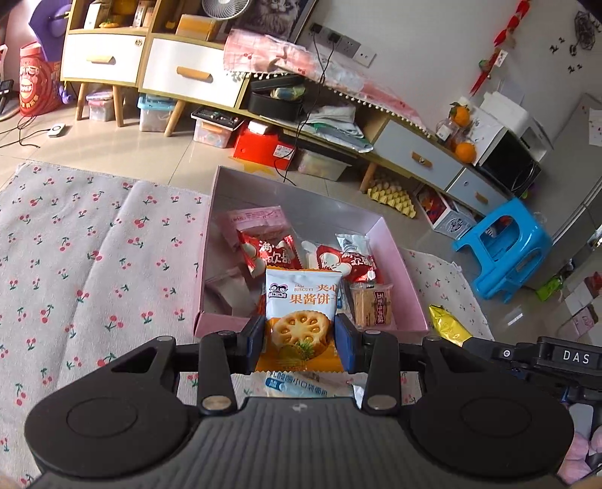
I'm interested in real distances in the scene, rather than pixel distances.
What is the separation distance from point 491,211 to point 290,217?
1434mm

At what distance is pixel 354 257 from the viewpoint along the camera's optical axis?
0.993 ft

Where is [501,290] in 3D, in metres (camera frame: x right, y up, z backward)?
(1.092, -0.187, -1.206)

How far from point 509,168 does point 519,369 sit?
4.585 ft

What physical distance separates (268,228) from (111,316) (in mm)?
183

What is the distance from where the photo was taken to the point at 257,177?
32.6 centimetres

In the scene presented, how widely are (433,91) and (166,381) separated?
1459 mm

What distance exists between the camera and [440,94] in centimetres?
106.7

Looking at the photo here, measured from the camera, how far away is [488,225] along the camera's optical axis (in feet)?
3.819

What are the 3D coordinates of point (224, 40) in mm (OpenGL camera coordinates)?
(-251, 730, -719)

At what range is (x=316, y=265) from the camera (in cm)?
31.0

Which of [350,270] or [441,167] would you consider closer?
[350,270]

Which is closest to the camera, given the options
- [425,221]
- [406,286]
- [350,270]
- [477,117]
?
[350,270]

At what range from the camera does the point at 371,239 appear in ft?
1.359

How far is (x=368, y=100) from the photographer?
2.855 ft

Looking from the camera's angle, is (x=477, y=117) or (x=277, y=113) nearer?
(x=277, y=113)

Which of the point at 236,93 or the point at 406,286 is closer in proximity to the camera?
the point at 406,286

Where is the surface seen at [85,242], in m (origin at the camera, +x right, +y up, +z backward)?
(-0.212, 0.013, -0.220)

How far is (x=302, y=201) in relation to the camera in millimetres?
362

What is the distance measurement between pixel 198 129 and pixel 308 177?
48.5 centimetres

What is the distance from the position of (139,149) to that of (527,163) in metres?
1.757

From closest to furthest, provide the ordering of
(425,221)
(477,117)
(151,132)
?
(151,132), (477,117), (425,221)

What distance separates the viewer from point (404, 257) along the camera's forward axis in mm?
441
